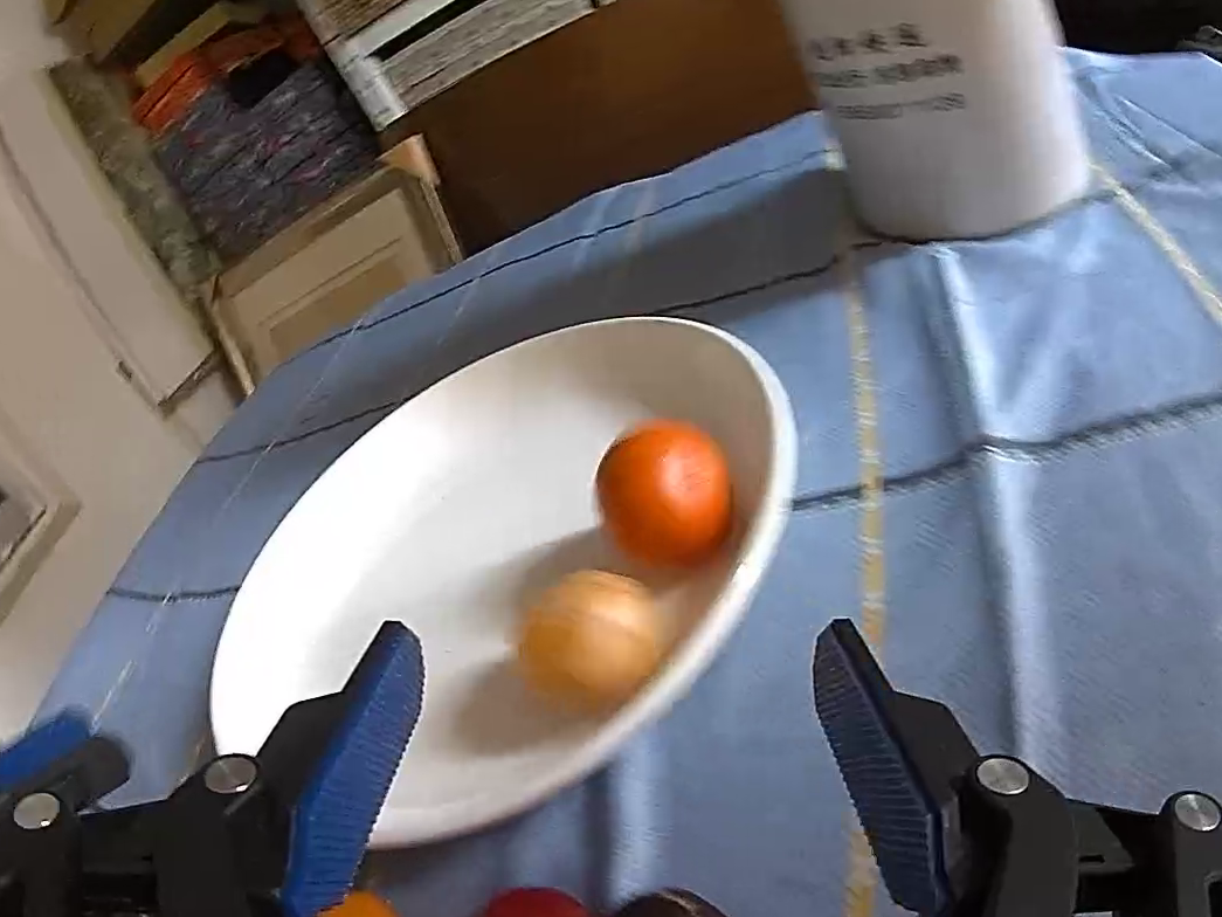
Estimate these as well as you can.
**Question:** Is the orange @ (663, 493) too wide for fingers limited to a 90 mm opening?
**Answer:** No

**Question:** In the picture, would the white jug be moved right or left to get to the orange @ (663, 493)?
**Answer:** Left

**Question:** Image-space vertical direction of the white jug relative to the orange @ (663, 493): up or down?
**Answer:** Up

